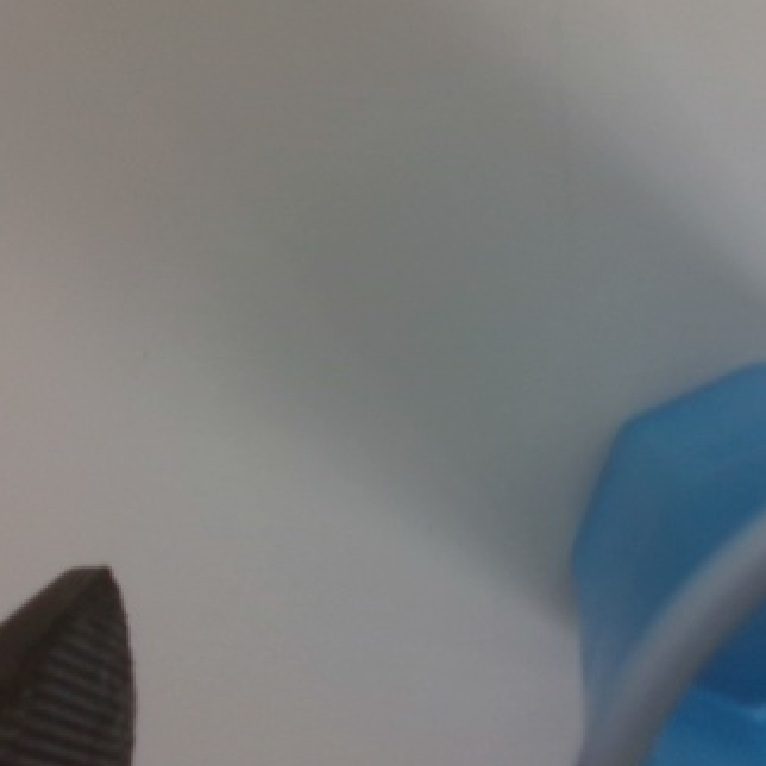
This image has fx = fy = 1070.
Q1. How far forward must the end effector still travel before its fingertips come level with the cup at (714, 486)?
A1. 1.0 in.

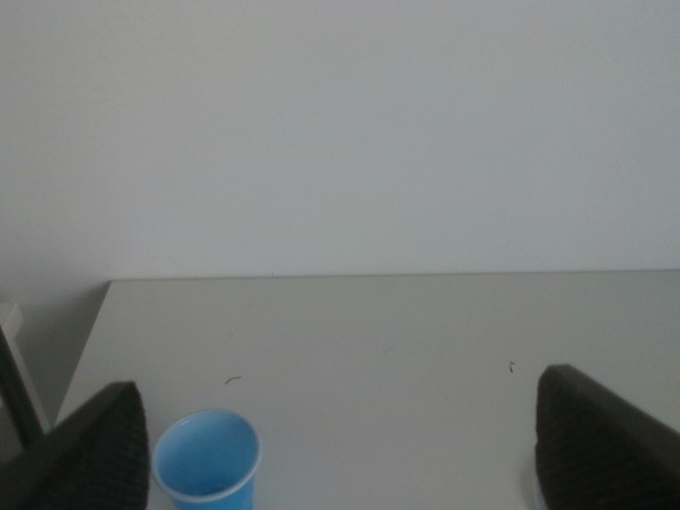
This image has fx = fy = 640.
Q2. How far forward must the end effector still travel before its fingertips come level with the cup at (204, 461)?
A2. 11.0 in.

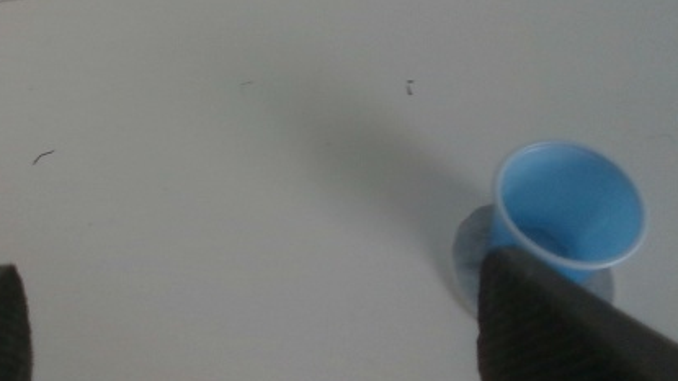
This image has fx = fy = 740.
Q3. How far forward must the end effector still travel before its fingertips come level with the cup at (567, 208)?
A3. 10.0 in.

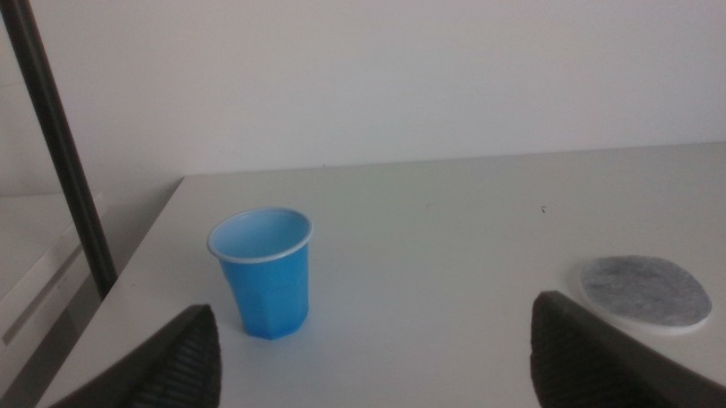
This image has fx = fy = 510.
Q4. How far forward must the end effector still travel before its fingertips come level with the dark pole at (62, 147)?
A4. 11.4 in.

